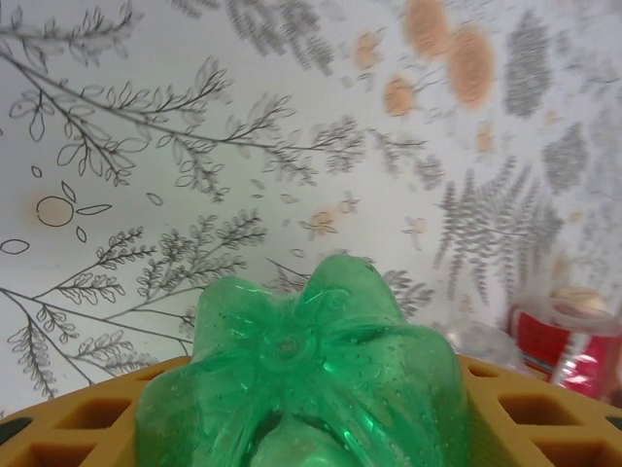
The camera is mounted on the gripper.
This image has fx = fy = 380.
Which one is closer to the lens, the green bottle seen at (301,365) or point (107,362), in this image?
green bottle seen at (301,365)
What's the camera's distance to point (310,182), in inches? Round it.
6
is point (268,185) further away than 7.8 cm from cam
yes
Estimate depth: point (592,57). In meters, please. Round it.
0.28
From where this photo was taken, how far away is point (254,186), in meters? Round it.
0.14
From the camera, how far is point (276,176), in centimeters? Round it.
15
